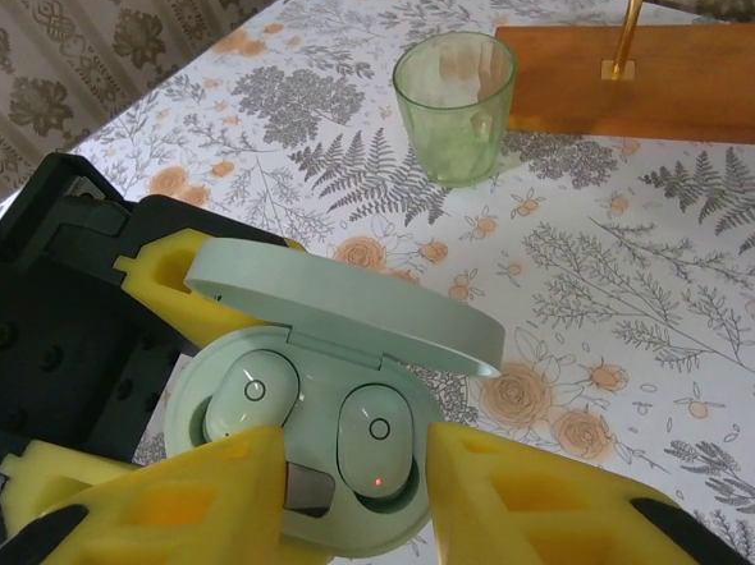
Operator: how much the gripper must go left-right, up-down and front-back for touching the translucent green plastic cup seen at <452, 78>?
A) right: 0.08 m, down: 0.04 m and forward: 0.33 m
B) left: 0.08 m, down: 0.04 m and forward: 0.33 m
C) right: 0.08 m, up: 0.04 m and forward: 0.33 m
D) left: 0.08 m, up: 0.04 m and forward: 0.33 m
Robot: C
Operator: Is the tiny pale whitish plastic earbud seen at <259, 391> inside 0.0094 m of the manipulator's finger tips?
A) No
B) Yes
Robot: A
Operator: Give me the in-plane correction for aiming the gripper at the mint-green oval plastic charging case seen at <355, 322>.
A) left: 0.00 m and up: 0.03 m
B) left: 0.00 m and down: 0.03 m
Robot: A
